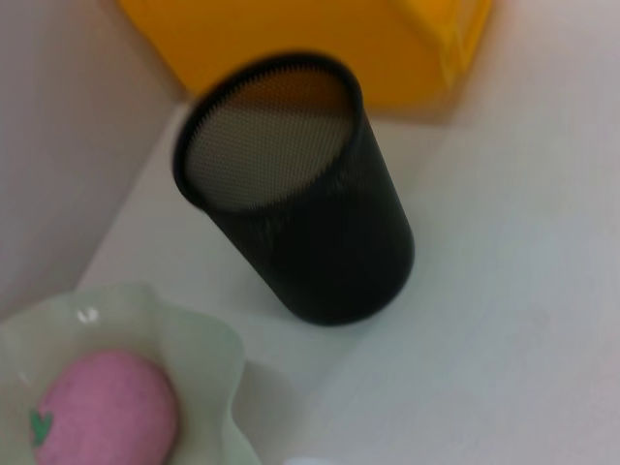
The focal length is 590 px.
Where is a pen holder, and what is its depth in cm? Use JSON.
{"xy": [299, 214], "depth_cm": 21.7}
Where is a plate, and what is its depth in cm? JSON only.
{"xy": [194, 340], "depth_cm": 25.8}
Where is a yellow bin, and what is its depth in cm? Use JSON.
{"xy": [320, 39], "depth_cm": 31.5}
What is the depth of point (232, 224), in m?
0.223
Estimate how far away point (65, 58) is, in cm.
34.7
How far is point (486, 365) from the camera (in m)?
0.255
